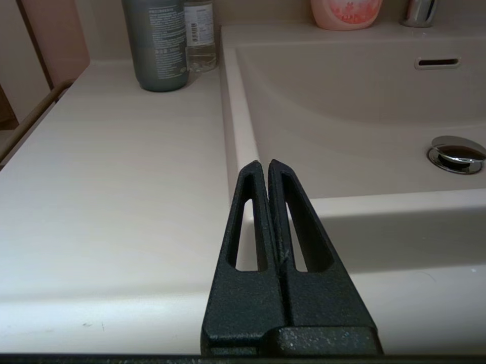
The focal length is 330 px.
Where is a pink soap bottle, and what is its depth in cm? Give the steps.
Pixel: (349, 18)
Endpoints: (314, 15), (377, 15)
Span in pixels = 377 - 314 = 63 px
Actual span ≈ 9.5 cm
Depth = focal length · actual span / span in pixels = 330 · 9.5 / 63 = 49.8 cm
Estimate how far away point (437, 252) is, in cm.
19.2
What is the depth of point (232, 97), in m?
0.288
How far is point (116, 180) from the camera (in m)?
0.306
